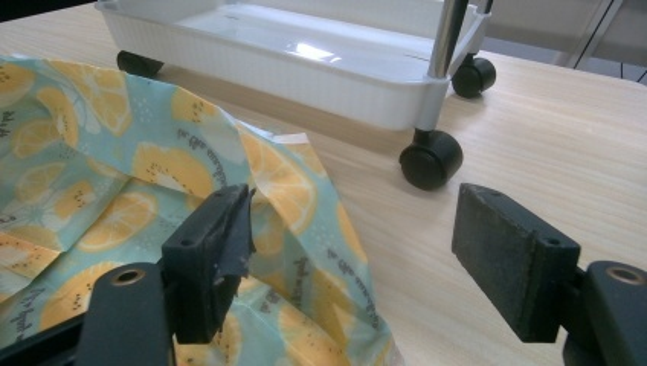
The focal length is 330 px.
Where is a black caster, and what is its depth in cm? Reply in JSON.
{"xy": [431, 160], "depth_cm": 21.7}
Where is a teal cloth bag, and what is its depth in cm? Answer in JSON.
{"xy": [115, 189], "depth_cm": 21.4}
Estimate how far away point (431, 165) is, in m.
0.218
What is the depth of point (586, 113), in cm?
31.9
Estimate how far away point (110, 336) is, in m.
0.049
